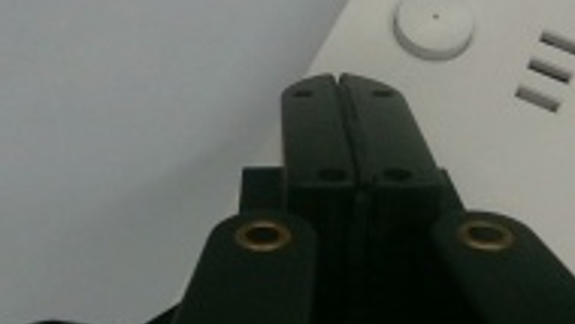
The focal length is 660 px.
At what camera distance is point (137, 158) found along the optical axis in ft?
0.487

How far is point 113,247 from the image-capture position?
5.53 inches

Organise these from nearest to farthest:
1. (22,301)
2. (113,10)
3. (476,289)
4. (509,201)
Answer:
(476,289) < (509,201) < (22,301) < (113,10)

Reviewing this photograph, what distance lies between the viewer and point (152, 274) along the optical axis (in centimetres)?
13.8

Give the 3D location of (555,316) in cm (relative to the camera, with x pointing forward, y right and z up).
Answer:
(6.3, 2.6, -1.5)

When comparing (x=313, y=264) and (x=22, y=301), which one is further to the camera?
(x=22, y=301)

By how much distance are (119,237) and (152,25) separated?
0.055 meters

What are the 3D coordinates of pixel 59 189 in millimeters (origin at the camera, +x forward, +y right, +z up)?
(146, -51, -6)

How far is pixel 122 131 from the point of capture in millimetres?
152

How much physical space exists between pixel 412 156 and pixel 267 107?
70mm

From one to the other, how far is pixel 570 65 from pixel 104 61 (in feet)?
0.341

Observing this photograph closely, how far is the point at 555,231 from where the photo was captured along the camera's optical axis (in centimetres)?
10.8

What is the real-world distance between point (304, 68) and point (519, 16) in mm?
51

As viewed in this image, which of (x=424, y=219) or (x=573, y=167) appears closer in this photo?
(x=424, y=219)

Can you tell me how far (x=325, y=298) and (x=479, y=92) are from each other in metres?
0.055

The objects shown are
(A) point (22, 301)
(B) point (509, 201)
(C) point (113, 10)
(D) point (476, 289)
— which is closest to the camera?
(D) point (476, 289)

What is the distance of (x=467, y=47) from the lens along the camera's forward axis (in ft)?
0.405

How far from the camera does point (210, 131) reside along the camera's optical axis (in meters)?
0.150

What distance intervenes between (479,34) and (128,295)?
0.087m

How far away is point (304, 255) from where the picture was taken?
7.2cm

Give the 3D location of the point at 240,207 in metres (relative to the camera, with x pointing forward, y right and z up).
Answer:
(0.091, -0.006, -0.006)

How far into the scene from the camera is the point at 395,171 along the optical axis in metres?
0.084

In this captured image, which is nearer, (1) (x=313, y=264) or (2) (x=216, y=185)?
(1) (x=313, y=264)
